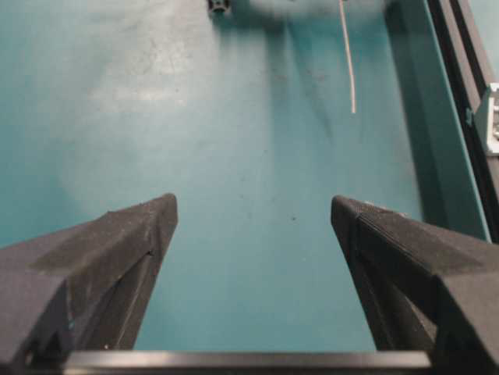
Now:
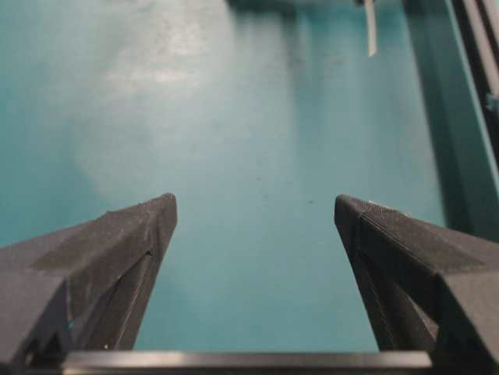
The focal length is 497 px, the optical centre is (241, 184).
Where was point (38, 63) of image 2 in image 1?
[24, 83]
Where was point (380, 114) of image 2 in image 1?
[362, 129]
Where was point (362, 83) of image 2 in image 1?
[344, 98]
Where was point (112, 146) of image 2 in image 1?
[98, 164]
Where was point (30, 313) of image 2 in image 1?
on the gripper
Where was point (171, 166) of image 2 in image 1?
[157, 183]
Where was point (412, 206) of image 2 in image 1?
hidden
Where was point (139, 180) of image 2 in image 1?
[125, 198]
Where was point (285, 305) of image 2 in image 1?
[272, 319]
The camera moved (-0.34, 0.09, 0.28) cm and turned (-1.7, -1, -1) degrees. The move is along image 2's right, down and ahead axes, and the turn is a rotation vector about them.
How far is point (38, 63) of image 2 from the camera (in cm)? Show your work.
Match in image 1: (24, 83)
Lens distortion: small
With the camera's turn undone = (24, 83) rotated by (1.7, 1, 1) degrees = (35, 65)
Shift in x = 35 - 38 = -3 px, too small to triangulate
Depth ≈ 37.1 cm
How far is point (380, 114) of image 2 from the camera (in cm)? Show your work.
Match in image 1: (362, 129)
Lens distortion: small
With the camera's turn undone = (362, 129) rotated by (1.7, 1, 1) degrees = (373, 116)
Shift in x = 373 - 380 = -7 px, too small to triangulate
Depth ≈ 32.4 cm
